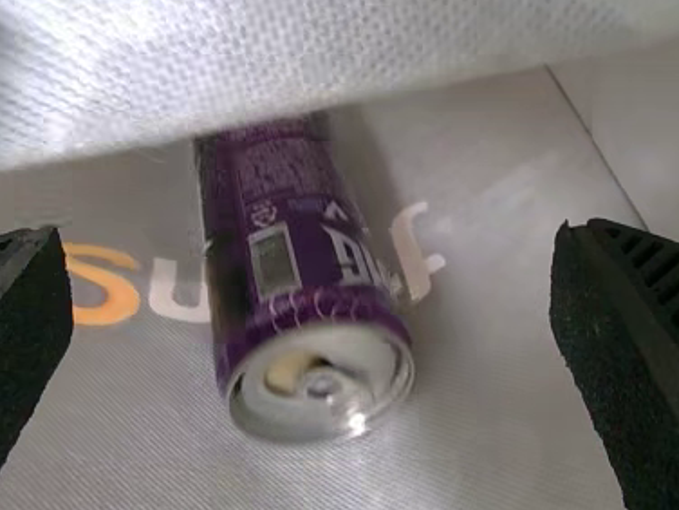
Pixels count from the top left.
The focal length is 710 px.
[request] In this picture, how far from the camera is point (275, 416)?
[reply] 255 millimetres
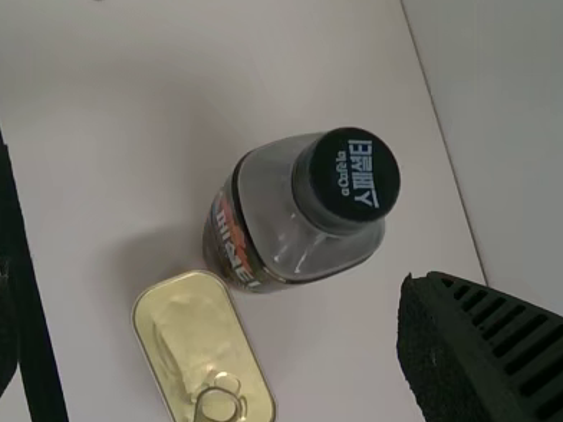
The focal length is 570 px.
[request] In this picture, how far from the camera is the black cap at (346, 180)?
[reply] 217 millimetres
